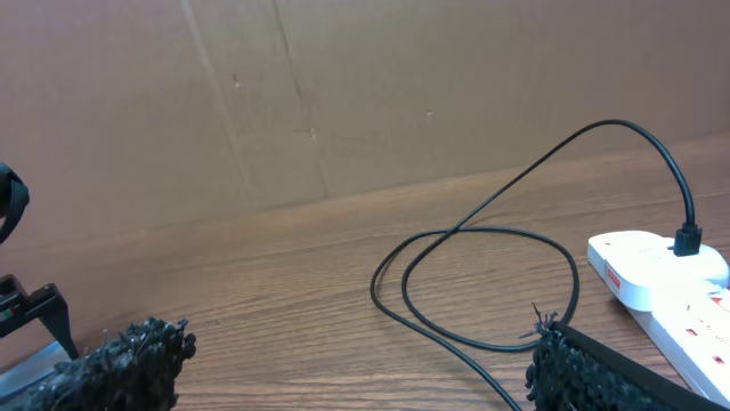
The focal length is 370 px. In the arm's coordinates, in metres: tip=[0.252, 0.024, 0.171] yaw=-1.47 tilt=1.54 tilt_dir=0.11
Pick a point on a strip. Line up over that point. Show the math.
Strip: at (698, 335)
Going straight down, the gripper lands: below the picture
Error right in the picture ≈ 0.192 m
Error up in the picture ≈ 0.111 m
Picture right, in the arm's axes = (cos(yaw), sin(yaw)) = (cos(-1.47), sin(-1.47)) = (0.101, -0.995)
Picture up, in the arm's axes = (-sin(yaw), cos(yaw)) = (0.995, 0.101)
Move = error right * picture right + error up * picture up = 0.192 * (0.101, -0.995) + 0.111 * (0.995, 0.101) = (0.130, -0.180) m
Target = tip + move = (0.252, 0.024) + (0.130, -0.180) = (0.382, -0.156) m
Length of the move = sqrt(0.130^2 + (-0.180)^2) = 0.222 m
Lined up to begin with (within 0.02 m)? 0.222 >= 0.02, so no
